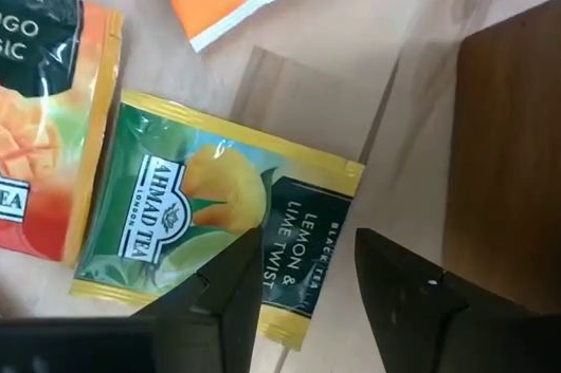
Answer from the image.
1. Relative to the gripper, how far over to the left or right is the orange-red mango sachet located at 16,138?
0.087 m left, approximately.
